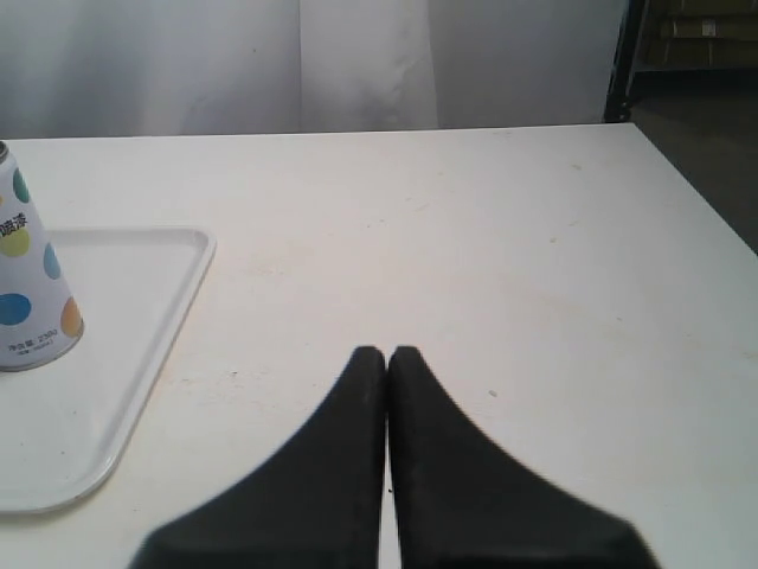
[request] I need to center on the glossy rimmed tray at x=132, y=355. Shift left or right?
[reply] left
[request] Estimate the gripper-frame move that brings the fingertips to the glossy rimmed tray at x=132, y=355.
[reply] Left by 159 mm / down by 118 mm / forward by 238 mm
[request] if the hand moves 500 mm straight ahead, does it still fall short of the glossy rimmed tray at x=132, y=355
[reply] No
